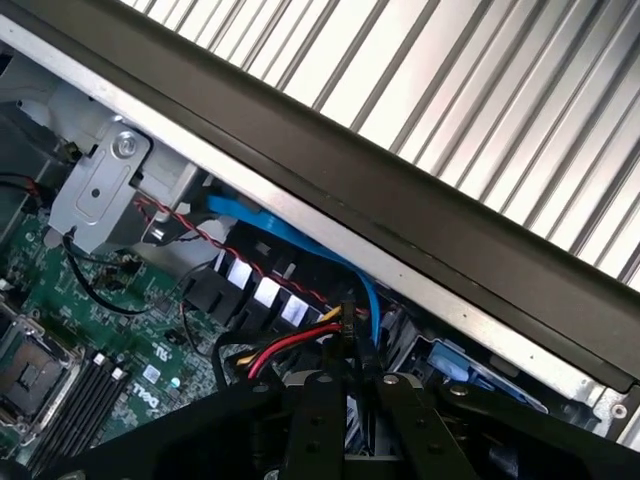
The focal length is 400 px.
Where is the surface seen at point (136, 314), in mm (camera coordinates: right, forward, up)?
(-154, 329, -59)

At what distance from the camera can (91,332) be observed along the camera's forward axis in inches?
13.56

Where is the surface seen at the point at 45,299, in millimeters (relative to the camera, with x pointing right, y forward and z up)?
(-250, 355, -50)

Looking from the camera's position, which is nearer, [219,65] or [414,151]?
[219,65]

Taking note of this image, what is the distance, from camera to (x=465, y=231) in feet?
0.503

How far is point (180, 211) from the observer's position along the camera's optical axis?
0.203 m

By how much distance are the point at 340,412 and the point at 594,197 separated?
0.320m

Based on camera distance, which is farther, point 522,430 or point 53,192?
point 53,192

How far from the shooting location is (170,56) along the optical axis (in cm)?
18.1

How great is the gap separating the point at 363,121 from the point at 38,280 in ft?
1.080

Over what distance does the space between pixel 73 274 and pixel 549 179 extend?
1.377 feet

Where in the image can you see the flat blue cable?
(291,234)

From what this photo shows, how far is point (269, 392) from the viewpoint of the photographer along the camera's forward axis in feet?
0.325

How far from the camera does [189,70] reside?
0.586 feet

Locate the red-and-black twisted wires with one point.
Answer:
(200,232)

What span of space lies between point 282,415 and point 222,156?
117 mm

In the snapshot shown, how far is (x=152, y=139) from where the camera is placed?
26.0 centimetres

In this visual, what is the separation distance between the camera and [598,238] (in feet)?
1.011

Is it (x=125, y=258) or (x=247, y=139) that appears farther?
(x=125, y=258)
